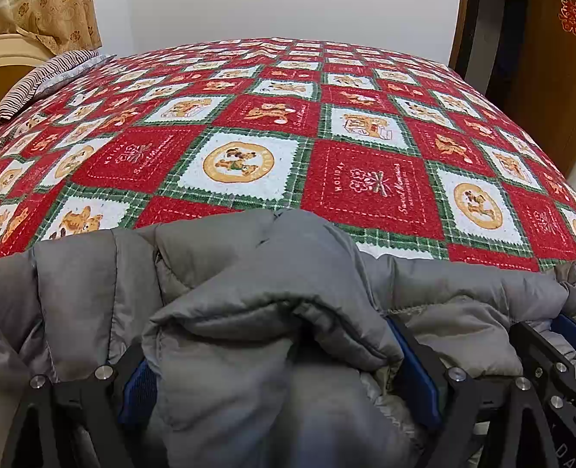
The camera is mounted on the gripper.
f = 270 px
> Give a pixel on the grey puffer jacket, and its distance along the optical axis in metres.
74,292, 0.08 m
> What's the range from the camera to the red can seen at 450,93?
Red can not visible
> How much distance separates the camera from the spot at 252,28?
1.42 m
